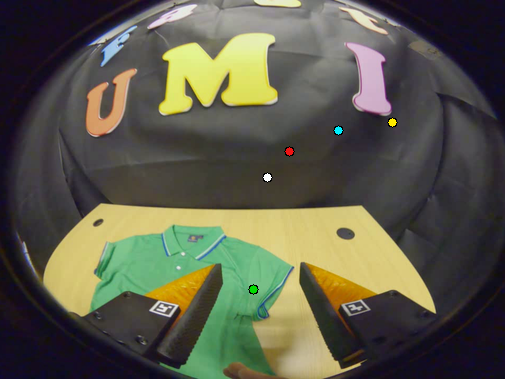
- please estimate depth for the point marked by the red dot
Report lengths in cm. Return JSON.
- {"result_cm": 45.4}
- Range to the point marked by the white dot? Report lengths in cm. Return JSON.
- {"result_cm": 49.7}
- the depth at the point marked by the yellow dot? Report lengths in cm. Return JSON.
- {"result_cm": 37.3}
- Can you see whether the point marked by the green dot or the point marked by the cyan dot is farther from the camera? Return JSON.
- {"result": "point marked by the cyan dot"}
